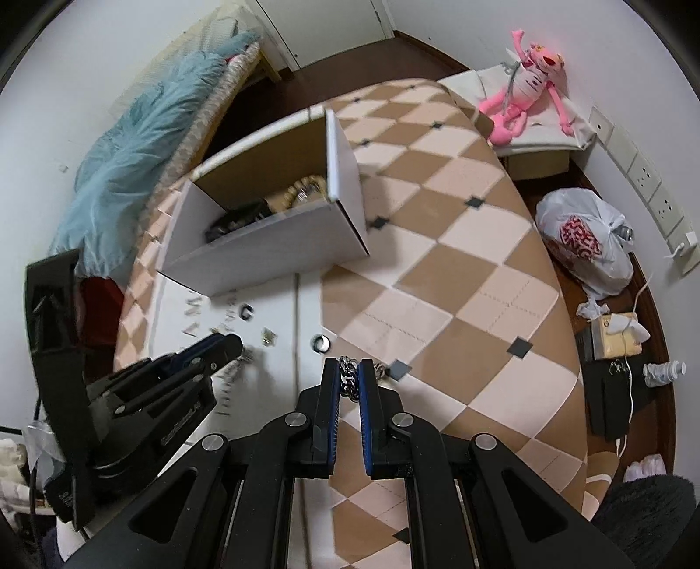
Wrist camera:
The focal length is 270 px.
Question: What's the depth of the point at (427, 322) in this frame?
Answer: 6.9 inches

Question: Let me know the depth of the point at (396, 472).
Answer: 2.4 inches

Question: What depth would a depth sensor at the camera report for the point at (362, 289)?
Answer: 7.9 inches

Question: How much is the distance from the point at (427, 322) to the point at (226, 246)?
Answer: 6.0 inches

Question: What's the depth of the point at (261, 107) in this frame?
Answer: 59.0 inches

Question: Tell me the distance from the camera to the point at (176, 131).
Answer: 21.6 inches

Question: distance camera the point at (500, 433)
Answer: 5.2 inches

